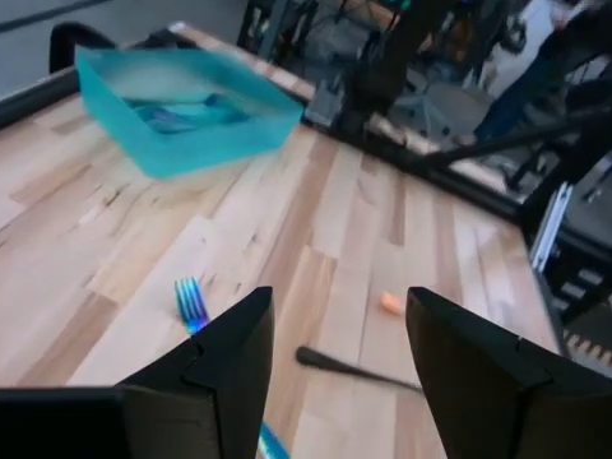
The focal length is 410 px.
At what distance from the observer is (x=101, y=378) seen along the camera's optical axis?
305 millimetres

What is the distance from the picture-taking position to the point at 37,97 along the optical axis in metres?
0.49

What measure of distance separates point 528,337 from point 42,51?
2499 mm

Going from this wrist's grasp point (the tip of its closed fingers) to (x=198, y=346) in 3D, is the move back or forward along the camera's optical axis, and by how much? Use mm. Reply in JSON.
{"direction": "back", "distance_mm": 39}

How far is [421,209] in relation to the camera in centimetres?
68.0

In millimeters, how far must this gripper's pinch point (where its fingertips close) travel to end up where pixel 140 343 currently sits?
279

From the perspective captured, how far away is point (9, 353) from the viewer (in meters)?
0.29

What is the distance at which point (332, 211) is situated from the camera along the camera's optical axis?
1.894 feet

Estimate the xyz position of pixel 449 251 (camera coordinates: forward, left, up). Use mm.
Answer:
(618, -214, -33)

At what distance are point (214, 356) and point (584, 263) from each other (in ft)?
3.00

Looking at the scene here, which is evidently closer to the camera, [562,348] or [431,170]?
[562,348]

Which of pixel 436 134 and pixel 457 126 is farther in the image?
pixel 457 126

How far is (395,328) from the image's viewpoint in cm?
46.0

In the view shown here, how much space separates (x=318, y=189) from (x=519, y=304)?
334 mm

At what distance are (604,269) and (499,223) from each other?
0.24 metres

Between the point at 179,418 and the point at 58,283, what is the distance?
0.36 metres

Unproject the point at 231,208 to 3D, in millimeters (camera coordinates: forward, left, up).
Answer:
(499, 90, 25)

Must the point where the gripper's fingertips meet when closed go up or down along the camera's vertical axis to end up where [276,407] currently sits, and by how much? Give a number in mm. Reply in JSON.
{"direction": "down", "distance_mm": 129}

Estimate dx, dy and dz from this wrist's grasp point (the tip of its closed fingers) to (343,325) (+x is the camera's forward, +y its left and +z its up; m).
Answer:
(0.324, -0.030, -0.081)

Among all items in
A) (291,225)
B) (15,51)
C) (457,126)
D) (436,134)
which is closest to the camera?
(291,225)

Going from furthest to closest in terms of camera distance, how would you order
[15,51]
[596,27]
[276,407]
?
[15,51]
[276,407]
[596,27]

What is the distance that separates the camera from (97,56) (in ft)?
1.67

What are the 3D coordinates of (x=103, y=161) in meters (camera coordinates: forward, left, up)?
(0.472, 0.233, 0.079)

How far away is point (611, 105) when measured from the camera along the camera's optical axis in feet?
2.09

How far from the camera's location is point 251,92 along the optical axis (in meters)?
0.68

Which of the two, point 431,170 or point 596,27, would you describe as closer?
point 596,27

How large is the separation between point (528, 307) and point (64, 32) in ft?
2.56
